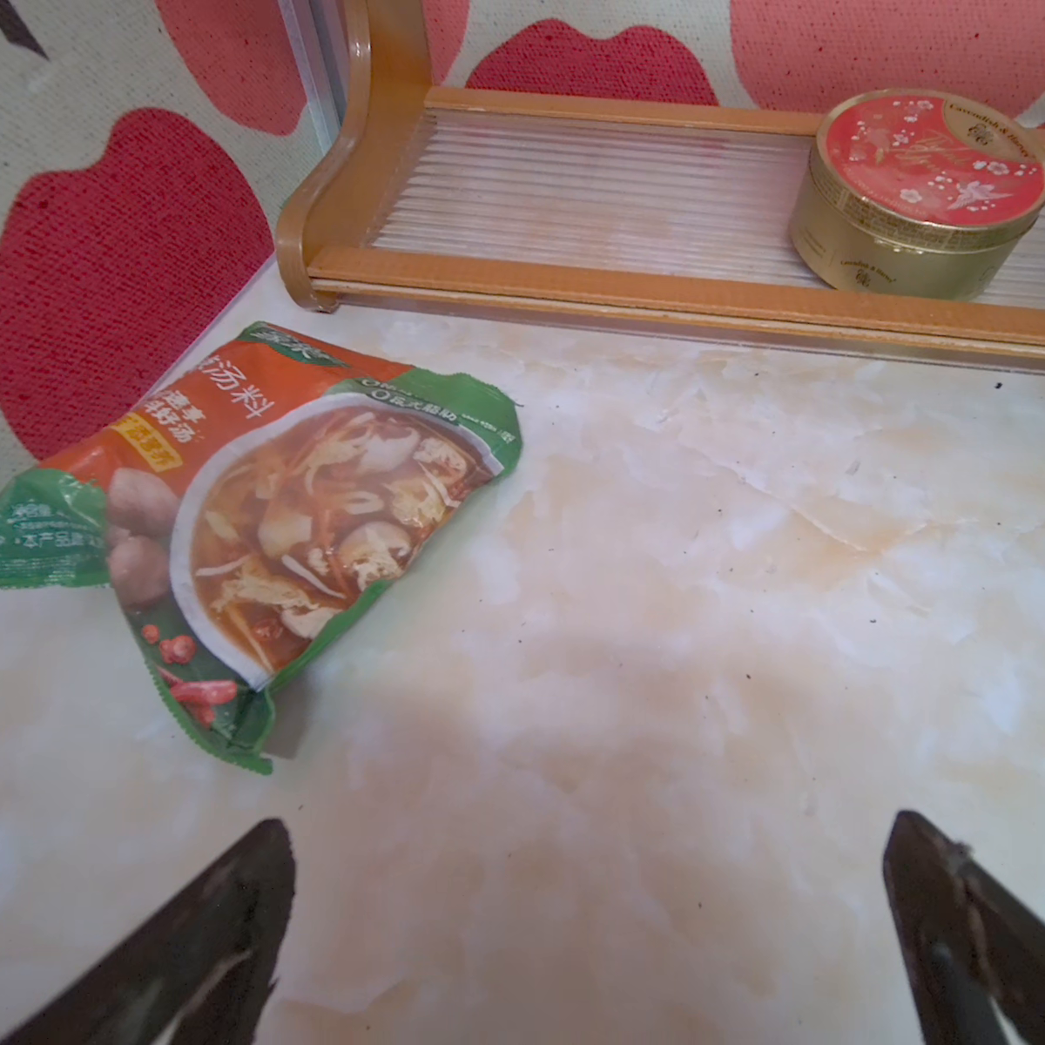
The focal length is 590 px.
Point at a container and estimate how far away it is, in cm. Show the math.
Position in the image: (930, 179)
Opposite edges: (808, 166), (1028, 229)
Apparent size = sqrt((1028 - 808)^2 + (229 - 166)^2) = 229 px
Actual size ≈ 8.9 cm
Depth = focal length * actual size / apparent size = 590 * 8.9 / 229 = 22.9 cm
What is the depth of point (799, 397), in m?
0.232
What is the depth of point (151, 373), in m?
0.303
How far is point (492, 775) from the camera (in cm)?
15.1
